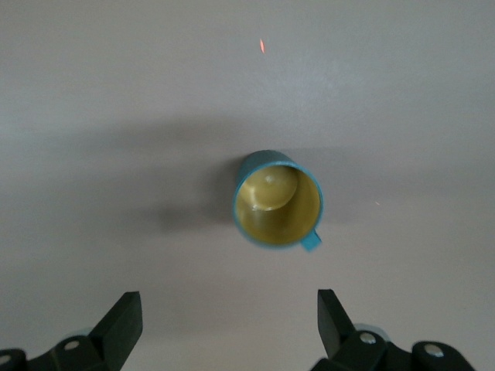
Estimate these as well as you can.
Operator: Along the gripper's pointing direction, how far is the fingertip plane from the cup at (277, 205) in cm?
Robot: 20.3
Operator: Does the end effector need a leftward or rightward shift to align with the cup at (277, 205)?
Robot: right
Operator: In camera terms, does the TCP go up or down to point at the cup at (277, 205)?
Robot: up
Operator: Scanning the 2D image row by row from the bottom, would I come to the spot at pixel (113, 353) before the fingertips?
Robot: yes
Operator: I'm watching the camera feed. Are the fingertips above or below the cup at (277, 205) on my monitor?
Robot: below
